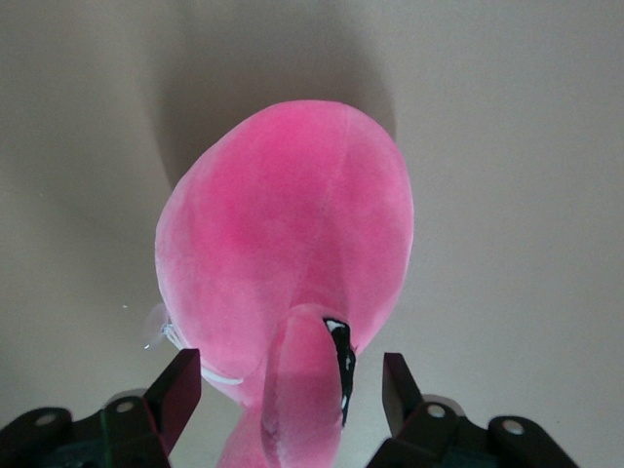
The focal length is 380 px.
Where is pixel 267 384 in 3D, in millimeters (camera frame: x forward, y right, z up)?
(125, -16, -49)

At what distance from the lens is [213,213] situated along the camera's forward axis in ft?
0.545

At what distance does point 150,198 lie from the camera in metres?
0.270

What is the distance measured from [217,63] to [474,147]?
16.1 centimetres

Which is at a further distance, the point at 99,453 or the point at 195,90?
the point at 195,90

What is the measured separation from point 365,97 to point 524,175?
0.114 m

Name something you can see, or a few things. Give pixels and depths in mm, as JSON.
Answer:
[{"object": "toy", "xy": [292, 224], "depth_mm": 156}]

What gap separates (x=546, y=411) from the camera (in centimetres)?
38.1

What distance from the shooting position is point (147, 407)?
0.115m

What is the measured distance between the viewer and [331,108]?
0.182 meters

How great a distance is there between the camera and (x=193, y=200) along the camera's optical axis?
0.175 metres

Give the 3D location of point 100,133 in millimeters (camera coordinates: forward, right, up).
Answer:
(244, -140, 69)

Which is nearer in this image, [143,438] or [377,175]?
[143,438]

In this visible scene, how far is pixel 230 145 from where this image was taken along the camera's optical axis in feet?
0.584

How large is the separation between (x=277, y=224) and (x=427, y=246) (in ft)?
0.509

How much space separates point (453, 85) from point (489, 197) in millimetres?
80

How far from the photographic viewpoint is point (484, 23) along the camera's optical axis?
0.194 meters

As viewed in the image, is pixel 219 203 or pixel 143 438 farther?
pixel 219 203
